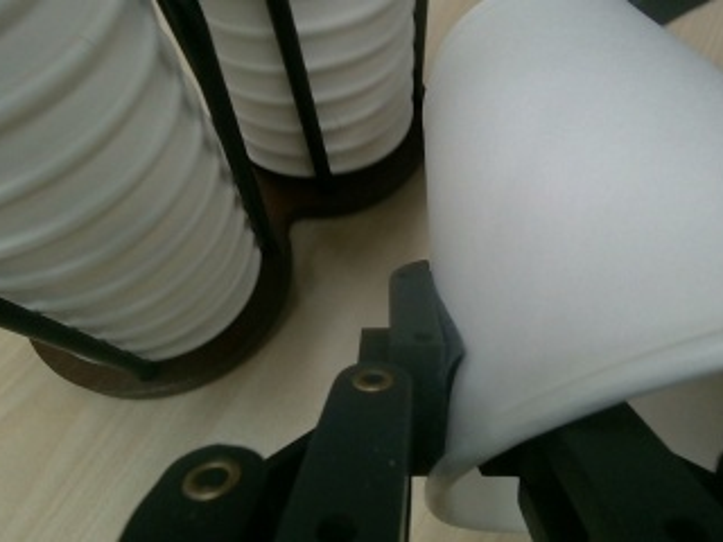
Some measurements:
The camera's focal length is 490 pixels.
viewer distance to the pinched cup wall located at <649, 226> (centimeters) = 6
